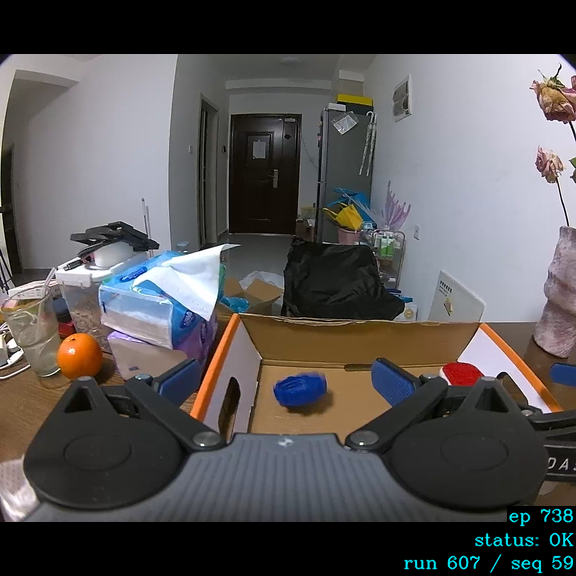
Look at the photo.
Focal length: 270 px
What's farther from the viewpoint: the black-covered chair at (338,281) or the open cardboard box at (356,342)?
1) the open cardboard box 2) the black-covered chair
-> 2
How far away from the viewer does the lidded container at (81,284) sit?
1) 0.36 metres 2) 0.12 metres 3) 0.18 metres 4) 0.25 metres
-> 4
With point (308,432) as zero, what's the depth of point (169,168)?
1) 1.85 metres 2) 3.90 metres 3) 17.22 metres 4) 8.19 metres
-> 1
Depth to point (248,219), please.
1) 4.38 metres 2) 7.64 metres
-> 1
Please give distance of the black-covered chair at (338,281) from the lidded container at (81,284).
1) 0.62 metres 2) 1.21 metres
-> 2
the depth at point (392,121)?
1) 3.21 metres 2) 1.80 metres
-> 2
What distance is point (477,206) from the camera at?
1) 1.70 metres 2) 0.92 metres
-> 2
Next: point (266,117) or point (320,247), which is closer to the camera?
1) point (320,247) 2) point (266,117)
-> 1
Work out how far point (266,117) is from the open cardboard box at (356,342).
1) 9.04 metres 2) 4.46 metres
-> 2
